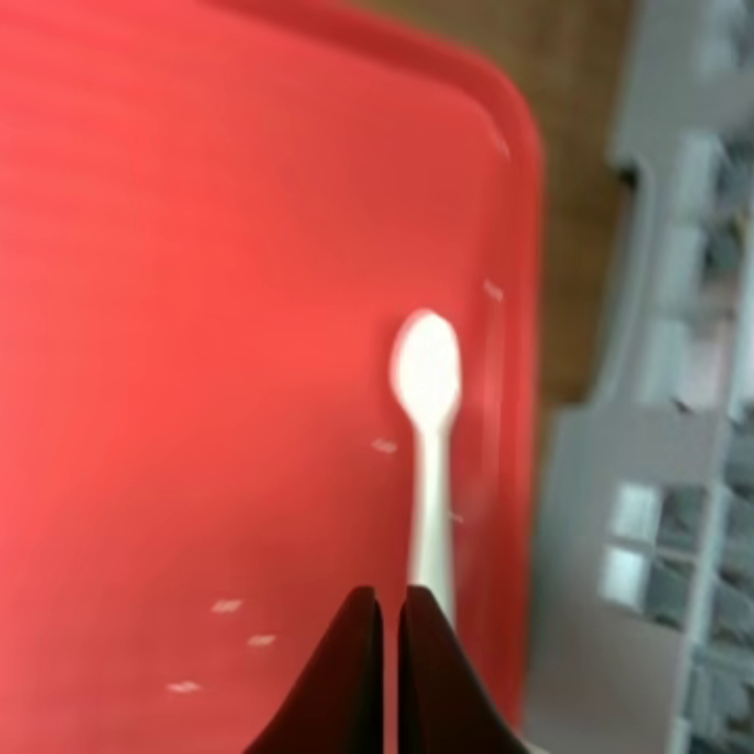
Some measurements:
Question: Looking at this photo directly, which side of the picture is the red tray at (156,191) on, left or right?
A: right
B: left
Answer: B: left

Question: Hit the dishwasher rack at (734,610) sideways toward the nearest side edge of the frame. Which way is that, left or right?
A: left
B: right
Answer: B: right

